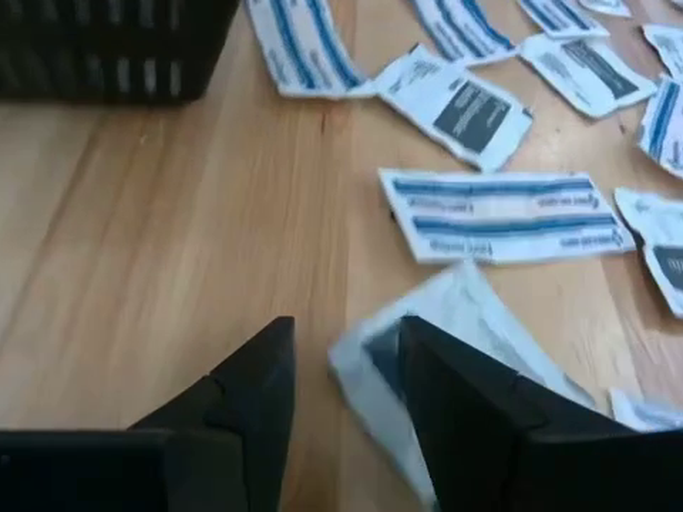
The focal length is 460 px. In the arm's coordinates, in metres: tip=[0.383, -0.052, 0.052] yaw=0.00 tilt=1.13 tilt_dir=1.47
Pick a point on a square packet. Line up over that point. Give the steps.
Square packet: at (470, 310)
Going straight down, the gripper lands at: (345, 350)
Error right in the image: about 0.036 m
Error up in the image: about 0.016 m
Image right, in the arm's axes = (cos(yaw), sin(yaw)) = (cos(0.00), sin(0.00)) = (1.000, 0.000)
Image up, in the arm's axes = (-sin(yaw), cos(yaw)) = (0.000, 1.000)
Move = error right * image right + error up * image up = 0.036 * (1.000, 0.000) + 0.016 * (0.000, 1.000) = (0.036, 0.016) m
New position = tip + move = (0.383, -0.052) + (0.036, 0.016) = (0.419, -0.036) m
Length of the move = sqrt(0.036^2 + 0.016^2) = 0.039 m
Already lined up (within 0.02 m)? 0.039 >= 0.02, so no
